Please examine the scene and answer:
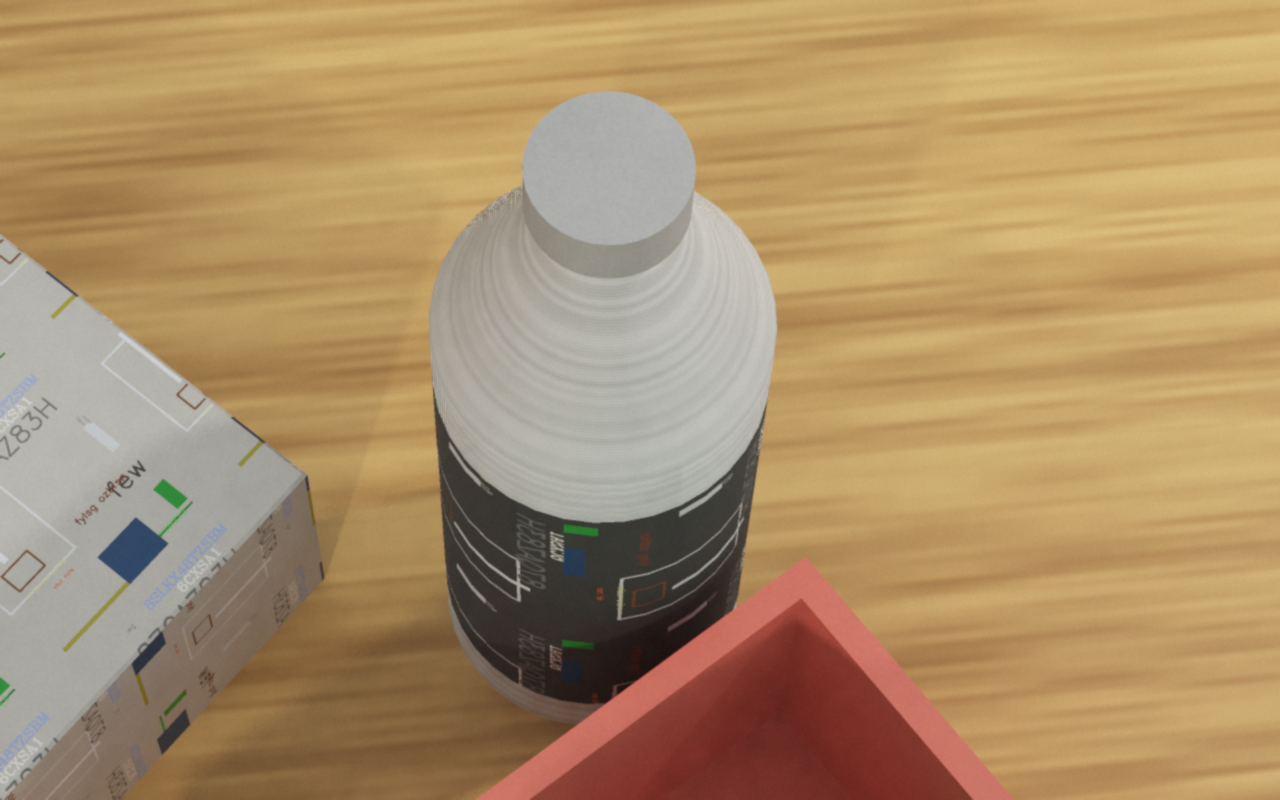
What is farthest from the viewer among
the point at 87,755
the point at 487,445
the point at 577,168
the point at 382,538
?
the point at 382,538

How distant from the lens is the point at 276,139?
2.651 feet

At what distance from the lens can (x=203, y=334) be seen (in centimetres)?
78.6

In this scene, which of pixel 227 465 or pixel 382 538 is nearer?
pixel 227 465

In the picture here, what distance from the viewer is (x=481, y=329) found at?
614mm

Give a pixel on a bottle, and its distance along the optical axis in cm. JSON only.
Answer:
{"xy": [597, 409], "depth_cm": 60.9}

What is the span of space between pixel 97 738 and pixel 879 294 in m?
0.218

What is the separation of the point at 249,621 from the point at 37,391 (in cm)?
7.0

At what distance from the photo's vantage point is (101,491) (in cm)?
70.2

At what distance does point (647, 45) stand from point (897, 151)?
0.067m

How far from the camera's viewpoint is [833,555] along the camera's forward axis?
0.768 metres

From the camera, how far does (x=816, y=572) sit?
2.249 feet

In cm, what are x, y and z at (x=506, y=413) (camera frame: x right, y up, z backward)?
(-2.5, -0.2, -61.7)

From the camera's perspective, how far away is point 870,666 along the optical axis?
0.678 meters

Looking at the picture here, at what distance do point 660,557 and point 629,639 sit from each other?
0.044 meters

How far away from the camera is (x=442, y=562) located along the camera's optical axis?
30.10 inches

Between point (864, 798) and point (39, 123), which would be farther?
point (39, 123)

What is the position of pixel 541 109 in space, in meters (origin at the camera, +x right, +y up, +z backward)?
(-0.024, 0.071, -0.813)
